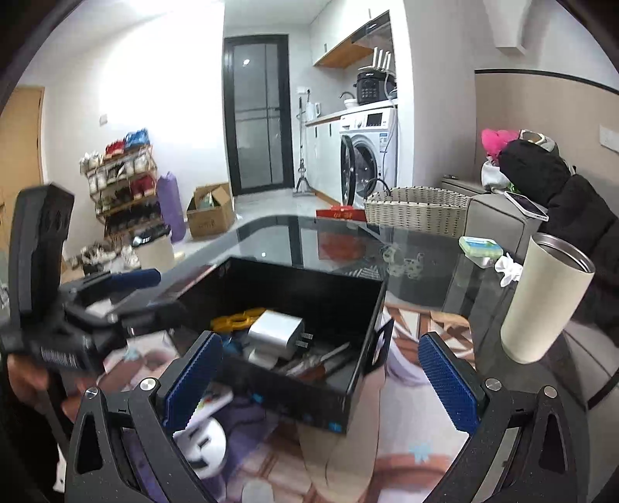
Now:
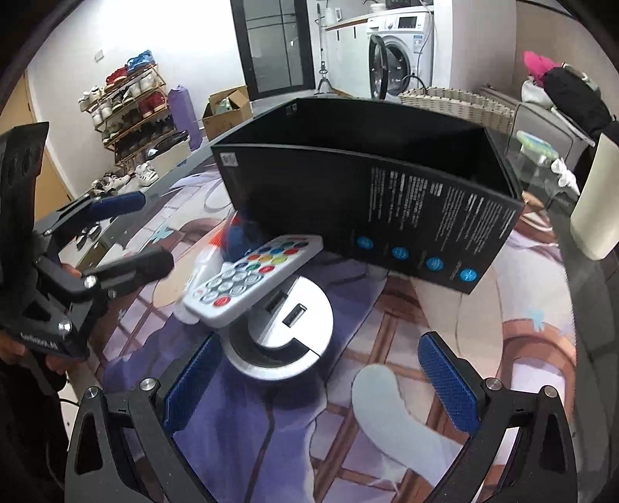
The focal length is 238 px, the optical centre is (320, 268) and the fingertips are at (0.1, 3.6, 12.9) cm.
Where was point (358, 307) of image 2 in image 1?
[251, 442]
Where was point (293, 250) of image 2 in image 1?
[210, 399]
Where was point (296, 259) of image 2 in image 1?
[211, 407]
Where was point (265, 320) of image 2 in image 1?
[188, 442]
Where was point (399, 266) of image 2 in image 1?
[287, 414]
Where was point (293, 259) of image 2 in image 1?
[208, 406]
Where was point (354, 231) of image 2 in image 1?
[250, 390]
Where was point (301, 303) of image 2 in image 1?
[209, 437]
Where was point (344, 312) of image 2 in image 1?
[242, 443]
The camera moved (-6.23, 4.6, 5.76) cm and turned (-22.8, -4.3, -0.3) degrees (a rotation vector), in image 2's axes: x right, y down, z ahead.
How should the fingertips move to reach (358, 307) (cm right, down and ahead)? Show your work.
In image 1: (251, 442)
Lens distortion: too large to triangulate
Estimated depth ≈ 13.3 cm
Right of the camera = (x − centre x) × depth / focal length = (358 − 320) × 13.3 / 238 = 2.1 cm
Down from the camera = (y − centre y) × depth / focal length = (307 − 268) × 13.3 / 238 = 2.2 cm
From the fingertips = (right, down, depth) − fingertips = (2.1, 2.2, 13.3) − (0.1, 3.6, 12.9) = (2.0, -1.4, 0.4) cm
Would closing now pinch that exact spot? maybe
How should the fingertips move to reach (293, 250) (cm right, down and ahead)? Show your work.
In image 1: (210, 399)
Lens distortion: too large to triangulate
Estimated depth ≈ 13.6 cm
Right of the camera = (x − centre x) × depth / focal length = (293 − 320) × 13.6 / 238 = -1.5 cm
Down from the camera = (y − centre y) × depth / focal length = (250 − 268) × 13.6 / 238 = -1.0 cm
From the fingertips = (right, down, depth) − fingertips = (-1.5, -1.0, 13.6) − (0.1, 3.6, 12.9) = (-1.6, -4.6, 0.7) cm
Would closing now pinch that exact spot? no
